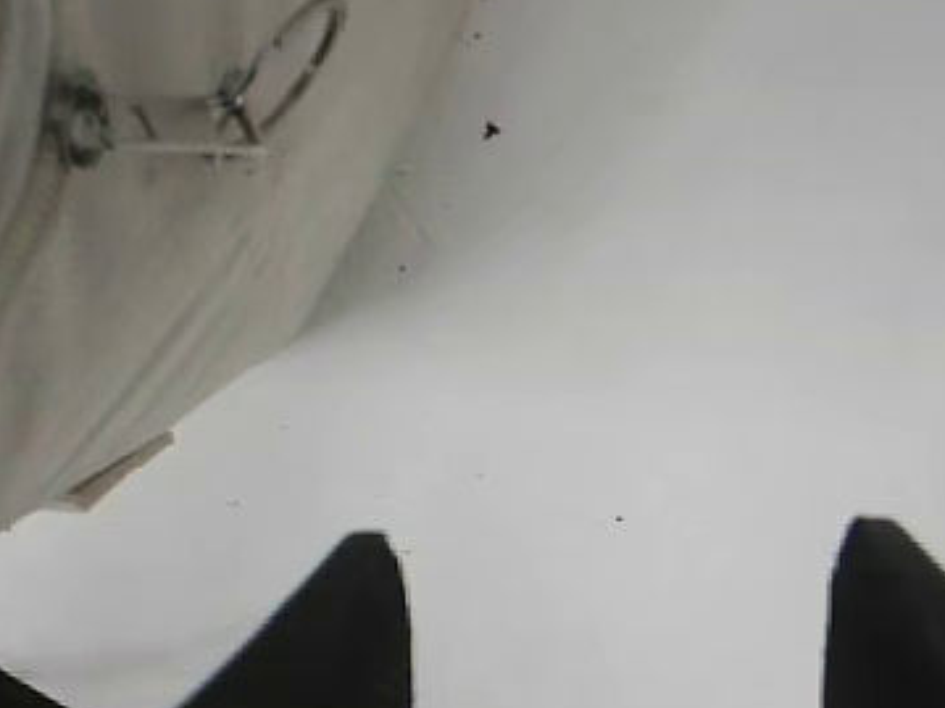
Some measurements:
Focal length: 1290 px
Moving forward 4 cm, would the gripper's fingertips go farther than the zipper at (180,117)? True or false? false
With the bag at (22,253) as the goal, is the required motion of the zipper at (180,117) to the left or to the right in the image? left
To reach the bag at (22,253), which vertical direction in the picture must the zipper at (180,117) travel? down
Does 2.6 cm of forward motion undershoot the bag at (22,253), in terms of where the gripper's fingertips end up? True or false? true
